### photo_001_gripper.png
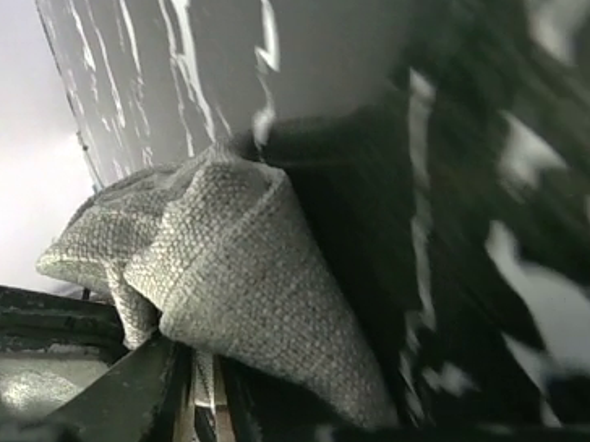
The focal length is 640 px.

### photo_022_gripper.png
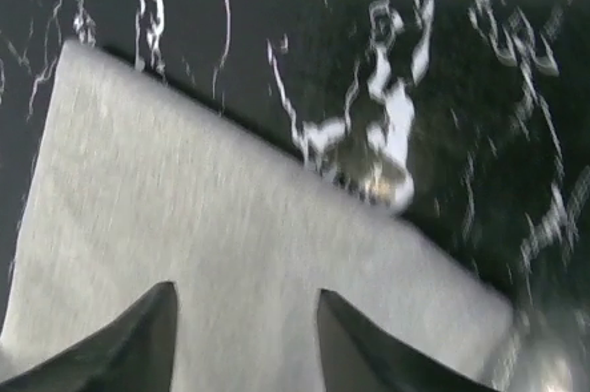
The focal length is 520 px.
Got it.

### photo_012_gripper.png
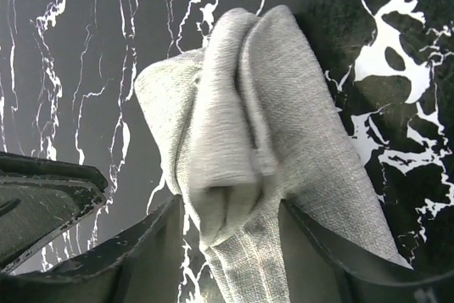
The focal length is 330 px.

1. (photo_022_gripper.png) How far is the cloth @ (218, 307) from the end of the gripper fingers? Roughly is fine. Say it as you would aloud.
twelve centimetres
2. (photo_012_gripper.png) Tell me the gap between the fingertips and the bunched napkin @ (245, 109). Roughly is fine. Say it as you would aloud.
five centimetres
